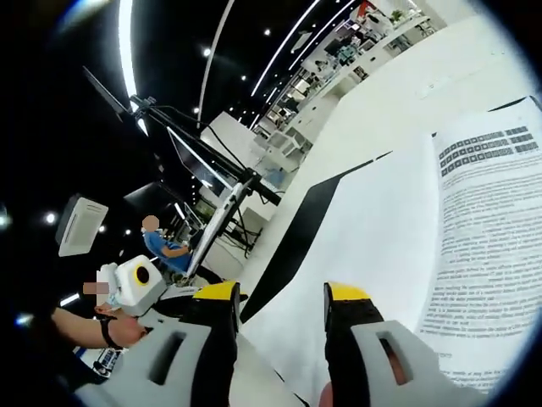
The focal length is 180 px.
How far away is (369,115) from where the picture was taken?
0.367 meters

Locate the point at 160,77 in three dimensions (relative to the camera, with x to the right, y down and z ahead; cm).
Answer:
(-186.4, -206.1, 179.7)

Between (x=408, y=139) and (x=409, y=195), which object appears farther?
(x=408, y=139)

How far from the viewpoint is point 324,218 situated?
0.279 metres

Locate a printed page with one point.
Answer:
[483,220]

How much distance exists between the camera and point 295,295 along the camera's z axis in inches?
8.39

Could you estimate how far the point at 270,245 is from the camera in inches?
15.67

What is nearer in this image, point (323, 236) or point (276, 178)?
point (323, 236)

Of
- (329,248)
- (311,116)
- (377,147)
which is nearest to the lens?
(329,248)

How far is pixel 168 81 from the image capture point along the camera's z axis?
6.665 ft

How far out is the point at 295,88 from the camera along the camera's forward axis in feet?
14.449

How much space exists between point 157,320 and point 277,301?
0.167 meters

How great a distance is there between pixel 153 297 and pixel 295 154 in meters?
3.237

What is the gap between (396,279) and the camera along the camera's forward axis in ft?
0.364

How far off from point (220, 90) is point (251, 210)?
3.522 metres

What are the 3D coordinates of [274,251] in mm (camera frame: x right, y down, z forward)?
(-7, 90, 362)

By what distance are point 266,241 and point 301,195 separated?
142 mm

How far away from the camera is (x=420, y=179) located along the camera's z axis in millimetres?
141
